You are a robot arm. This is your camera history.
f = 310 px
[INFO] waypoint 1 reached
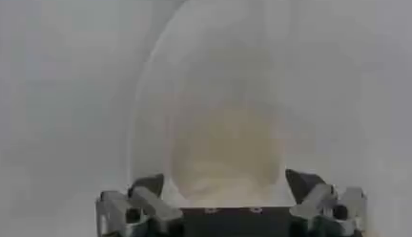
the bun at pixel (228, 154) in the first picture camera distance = 23.9 centimeters
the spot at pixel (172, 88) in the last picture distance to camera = 22.7 centimeters
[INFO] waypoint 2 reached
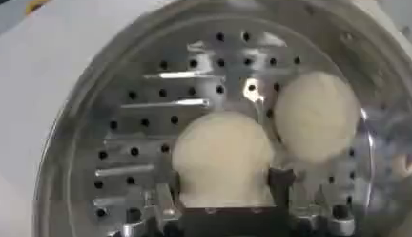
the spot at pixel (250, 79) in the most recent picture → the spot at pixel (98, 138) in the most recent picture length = 13.6 centimeters
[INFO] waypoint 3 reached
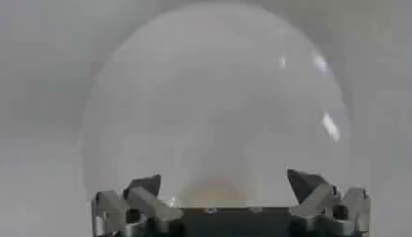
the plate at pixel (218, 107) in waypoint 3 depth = 35.7 centimeters
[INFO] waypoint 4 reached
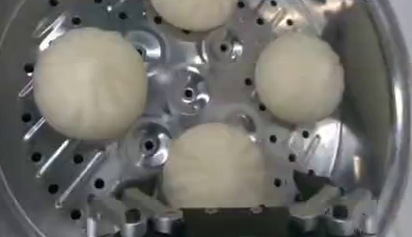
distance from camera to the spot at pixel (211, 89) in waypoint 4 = 25.2 centimeters
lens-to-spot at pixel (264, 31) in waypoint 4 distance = 26.6 centimeters
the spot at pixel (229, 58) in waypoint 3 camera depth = 35.3 centimeters
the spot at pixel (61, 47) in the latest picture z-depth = 19.0 centimeters
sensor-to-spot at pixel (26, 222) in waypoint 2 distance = 37.2 centimeters
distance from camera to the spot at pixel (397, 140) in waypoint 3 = 42.8 centimeters
